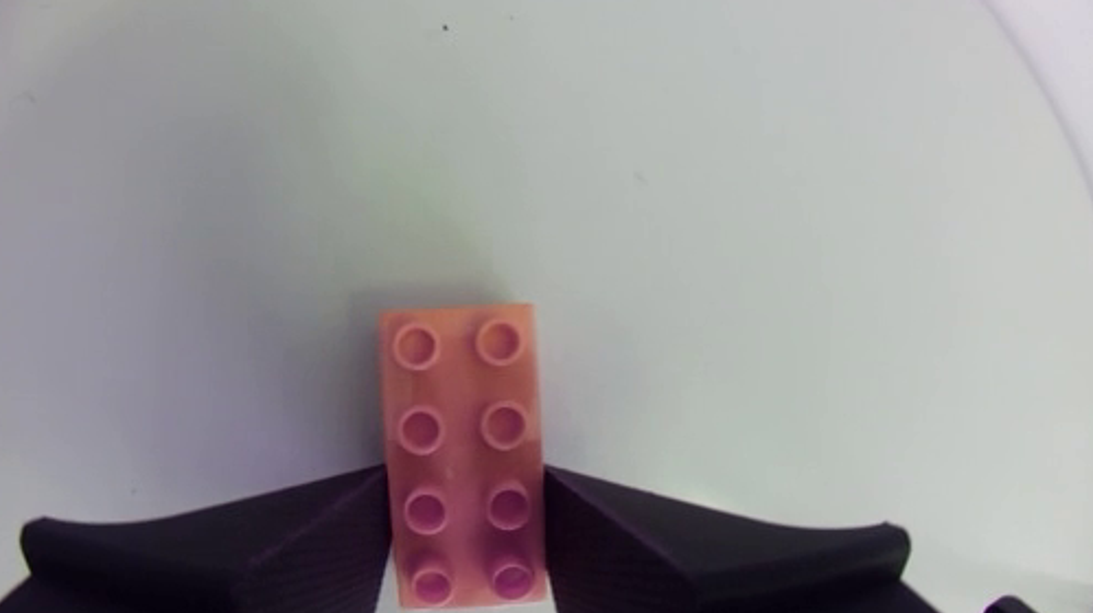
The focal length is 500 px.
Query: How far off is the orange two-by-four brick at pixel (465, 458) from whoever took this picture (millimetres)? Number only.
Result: 93
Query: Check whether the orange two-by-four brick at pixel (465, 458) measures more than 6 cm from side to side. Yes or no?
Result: No.
